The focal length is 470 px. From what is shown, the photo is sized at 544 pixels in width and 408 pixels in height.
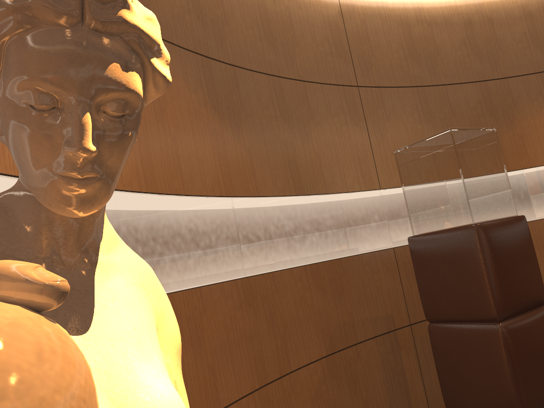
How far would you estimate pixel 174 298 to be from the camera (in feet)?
6.12

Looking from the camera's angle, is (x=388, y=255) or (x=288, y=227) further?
(x=388, y=255)

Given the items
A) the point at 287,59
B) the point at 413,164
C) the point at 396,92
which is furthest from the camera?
the point at 396,92

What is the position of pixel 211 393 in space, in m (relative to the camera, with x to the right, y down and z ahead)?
(-0.25, 0.78, 1.93)

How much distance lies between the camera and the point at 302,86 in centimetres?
300

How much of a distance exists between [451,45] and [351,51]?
95 cm

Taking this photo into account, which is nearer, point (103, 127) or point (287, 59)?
point (103, 127)

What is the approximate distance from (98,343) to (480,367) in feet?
7.61

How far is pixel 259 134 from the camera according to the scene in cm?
264

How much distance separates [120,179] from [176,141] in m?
0.43

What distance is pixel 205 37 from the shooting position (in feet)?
8.11

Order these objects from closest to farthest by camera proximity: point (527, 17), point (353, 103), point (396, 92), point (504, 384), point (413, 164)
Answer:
point (504, 384)
point (413, 164)
point (353, 103)
point (396, 92)
point (527, 17)

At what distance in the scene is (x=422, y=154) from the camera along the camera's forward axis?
2.57m

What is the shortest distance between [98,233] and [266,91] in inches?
91.6

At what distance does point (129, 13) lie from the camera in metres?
0.46

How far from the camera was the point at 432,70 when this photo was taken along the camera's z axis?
363cm

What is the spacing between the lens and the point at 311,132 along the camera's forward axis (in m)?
2.96

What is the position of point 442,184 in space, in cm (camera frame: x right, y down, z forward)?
(90, -10, 248)

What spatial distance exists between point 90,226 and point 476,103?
12.2ft

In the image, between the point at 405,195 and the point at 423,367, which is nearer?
the point at 405,195

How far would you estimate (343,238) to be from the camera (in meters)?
2.94

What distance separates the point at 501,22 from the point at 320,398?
3.26m

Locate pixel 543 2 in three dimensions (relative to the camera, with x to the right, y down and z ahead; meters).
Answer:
(2.22, -1.65, 3.86)
